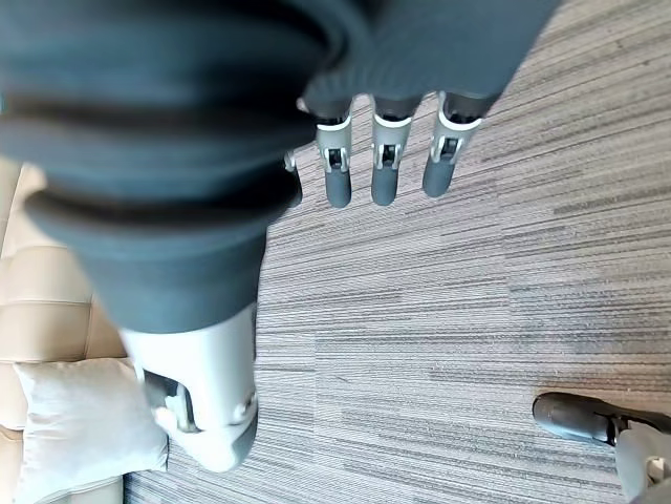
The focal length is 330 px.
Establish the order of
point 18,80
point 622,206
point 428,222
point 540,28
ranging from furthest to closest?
point 428,222
point 622,206
point 540,28
point 18,80

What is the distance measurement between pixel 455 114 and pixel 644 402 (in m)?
0.608

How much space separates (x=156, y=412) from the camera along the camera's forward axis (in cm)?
10.8

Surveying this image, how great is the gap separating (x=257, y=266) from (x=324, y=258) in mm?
792

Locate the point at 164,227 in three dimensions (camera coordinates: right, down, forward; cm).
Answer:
(-2.4, -0.6, 5.1)

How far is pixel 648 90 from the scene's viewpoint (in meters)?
0.518

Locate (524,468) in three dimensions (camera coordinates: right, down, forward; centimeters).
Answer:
(34.0, 33.6, 55.6)

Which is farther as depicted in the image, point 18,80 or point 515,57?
point 515,57

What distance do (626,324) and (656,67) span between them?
1.351 ft

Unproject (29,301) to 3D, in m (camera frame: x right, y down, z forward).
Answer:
(-0.957, 0.111, 1.084)

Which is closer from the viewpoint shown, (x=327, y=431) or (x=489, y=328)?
(x=489, y=328)

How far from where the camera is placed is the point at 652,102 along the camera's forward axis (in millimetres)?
514

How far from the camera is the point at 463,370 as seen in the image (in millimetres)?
630

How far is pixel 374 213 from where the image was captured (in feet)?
2.585

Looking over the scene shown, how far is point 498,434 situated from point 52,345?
1.294 m

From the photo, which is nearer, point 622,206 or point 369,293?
point 622,206

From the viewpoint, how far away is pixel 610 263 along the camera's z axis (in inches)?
20.53

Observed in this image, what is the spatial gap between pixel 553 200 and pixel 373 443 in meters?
0.589

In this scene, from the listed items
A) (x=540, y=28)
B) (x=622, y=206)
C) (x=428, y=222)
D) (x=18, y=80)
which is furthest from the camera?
(x=428, y=222)

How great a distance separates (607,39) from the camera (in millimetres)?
561

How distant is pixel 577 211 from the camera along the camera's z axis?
55.6 centimetres

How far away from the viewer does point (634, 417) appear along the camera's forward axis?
45.7 cm

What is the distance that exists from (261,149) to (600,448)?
69.0 centimetres
